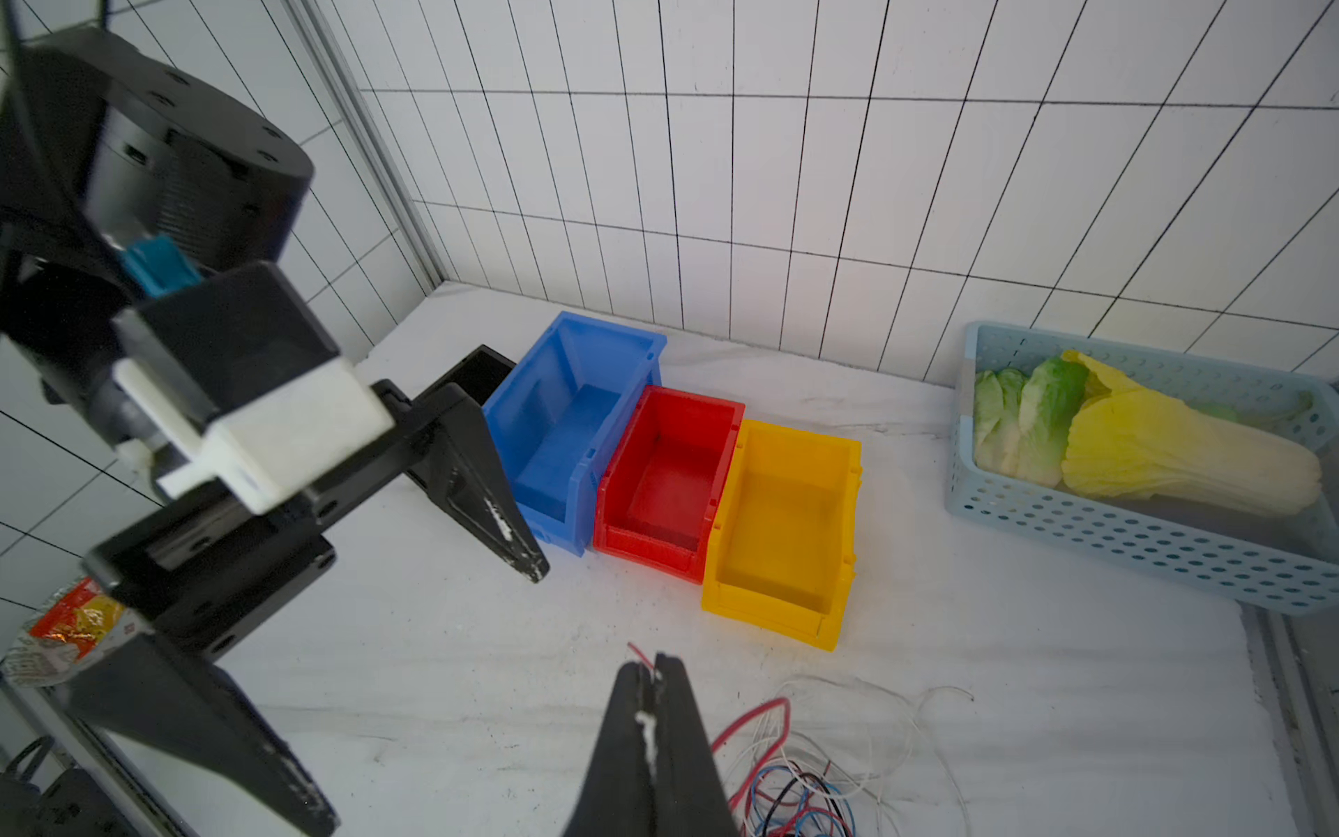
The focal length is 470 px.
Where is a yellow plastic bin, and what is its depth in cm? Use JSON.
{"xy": [778, 577], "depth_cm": 47.5}
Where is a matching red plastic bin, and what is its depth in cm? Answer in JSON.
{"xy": [662, 486], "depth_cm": 55.6}
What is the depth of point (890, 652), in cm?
42.1
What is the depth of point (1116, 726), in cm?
37.0
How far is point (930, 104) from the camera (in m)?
0.42
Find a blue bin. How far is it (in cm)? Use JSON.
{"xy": [560, 408], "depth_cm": 63.6}
